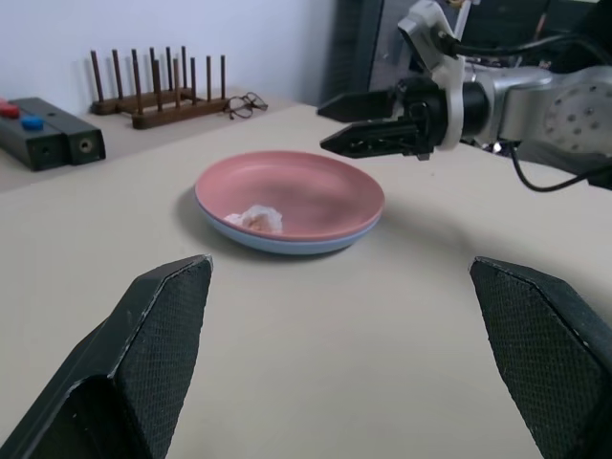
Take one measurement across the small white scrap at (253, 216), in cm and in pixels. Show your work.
Actual span: about 4.5 cm
Edge pixels: (236, 214), (281, 221)
Span in the image = sqrt((281 - 236)^2 + (221 - 214)^2) = 46 px
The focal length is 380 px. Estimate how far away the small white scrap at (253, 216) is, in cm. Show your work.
Depth = focal length * actual span / span in the image = 380 * 4.5 / 46 = 37.2 cm
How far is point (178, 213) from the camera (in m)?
0.370
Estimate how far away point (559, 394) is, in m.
0.066
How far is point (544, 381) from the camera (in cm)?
7.0
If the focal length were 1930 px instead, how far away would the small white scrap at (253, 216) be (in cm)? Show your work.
Depth = focal length * actual span / span in the image = 1930 * 4.5 / 46 = 188.8 cm
